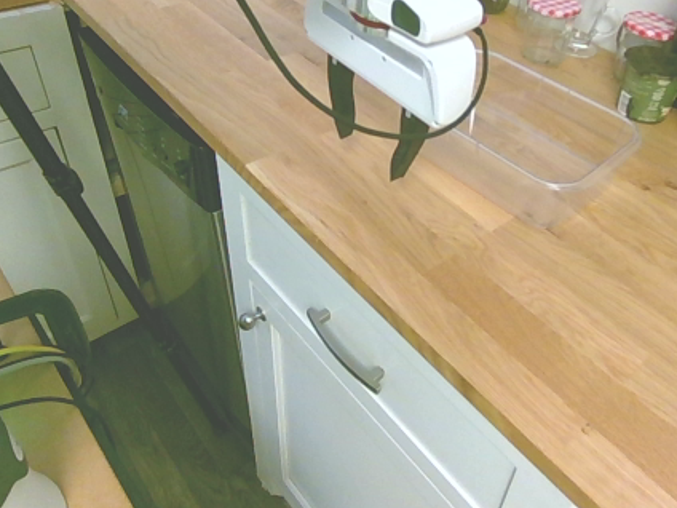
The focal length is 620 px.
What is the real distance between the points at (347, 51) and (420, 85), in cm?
9.9
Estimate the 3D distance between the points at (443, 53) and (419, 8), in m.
0.04
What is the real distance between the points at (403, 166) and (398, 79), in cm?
10.2
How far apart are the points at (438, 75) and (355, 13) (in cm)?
9.9
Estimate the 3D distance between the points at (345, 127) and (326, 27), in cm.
11.2
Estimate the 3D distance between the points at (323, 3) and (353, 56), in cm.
6.1
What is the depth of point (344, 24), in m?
0.58
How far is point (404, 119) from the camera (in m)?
0.57
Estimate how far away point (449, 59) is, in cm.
50.2
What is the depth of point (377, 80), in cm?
57.2
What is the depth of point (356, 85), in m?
0.64
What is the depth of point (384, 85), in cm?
56.7
